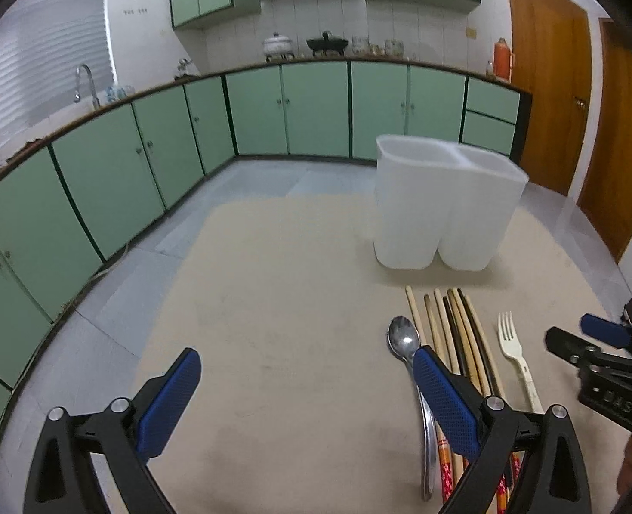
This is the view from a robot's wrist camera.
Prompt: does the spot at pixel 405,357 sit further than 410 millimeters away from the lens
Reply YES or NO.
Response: NO

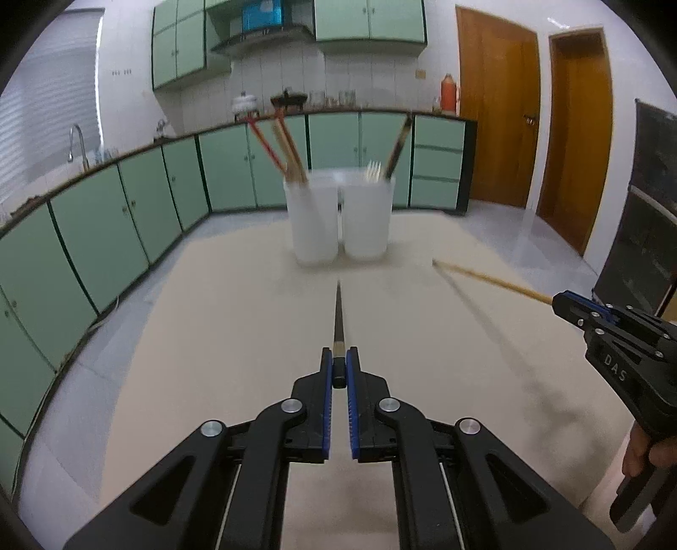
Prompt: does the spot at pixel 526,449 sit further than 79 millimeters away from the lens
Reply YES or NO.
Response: YES

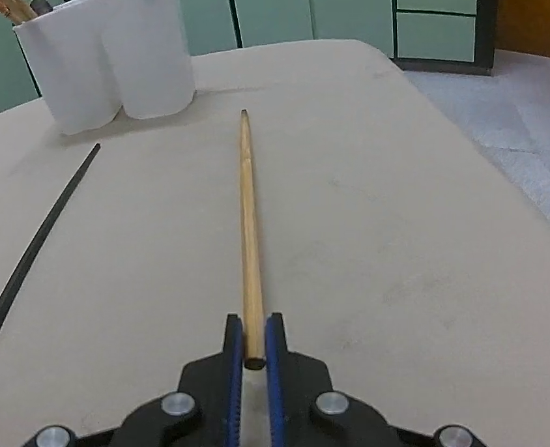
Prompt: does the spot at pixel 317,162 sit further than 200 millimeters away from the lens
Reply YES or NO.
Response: YES

